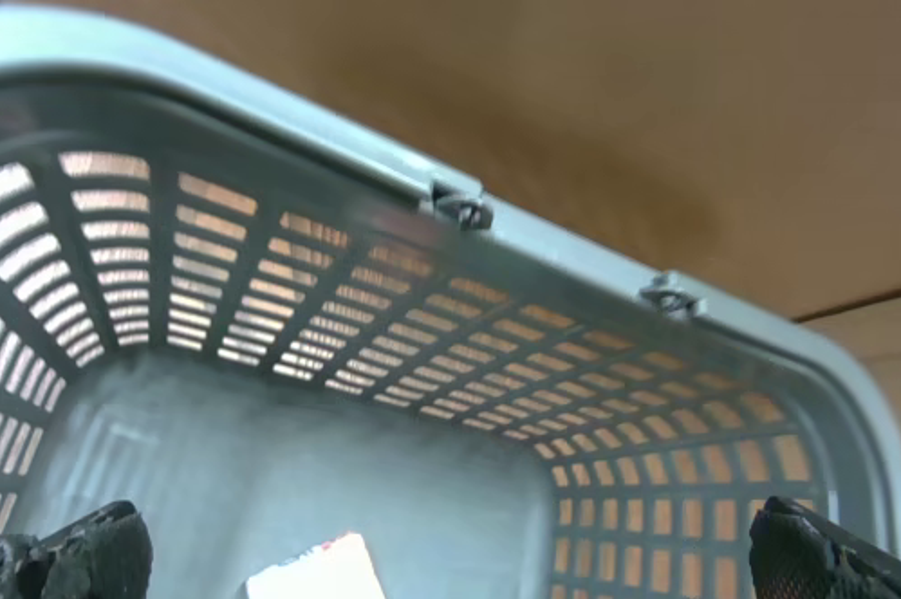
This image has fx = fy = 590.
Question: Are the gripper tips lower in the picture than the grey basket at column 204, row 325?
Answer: Yes.

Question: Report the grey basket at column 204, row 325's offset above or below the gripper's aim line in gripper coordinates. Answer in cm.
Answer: Move the gripper 7.2 centimeters down.

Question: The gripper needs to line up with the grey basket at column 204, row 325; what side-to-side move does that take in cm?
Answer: Roughly 13.9 centimeters left.

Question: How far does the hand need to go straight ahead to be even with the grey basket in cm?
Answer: 22.4 centimeters or so.

